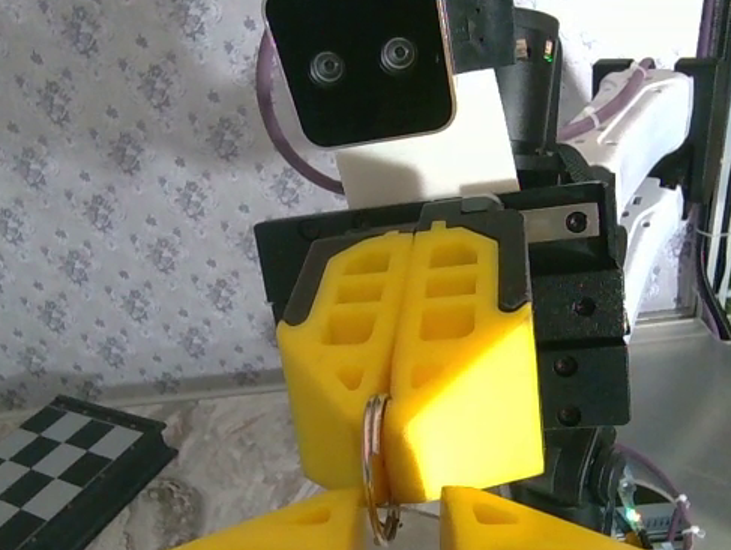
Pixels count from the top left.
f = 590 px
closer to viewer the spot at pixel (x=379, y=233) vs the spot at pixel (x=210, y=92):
spot at pixel (x=379, y=233)
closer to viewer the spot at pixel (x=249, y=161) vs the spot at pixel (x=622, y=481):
spot at pixel (x=622, y=481)
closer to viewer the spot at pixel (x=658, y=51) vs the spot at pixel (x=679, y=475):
spot at pixel (x=679, y=475)
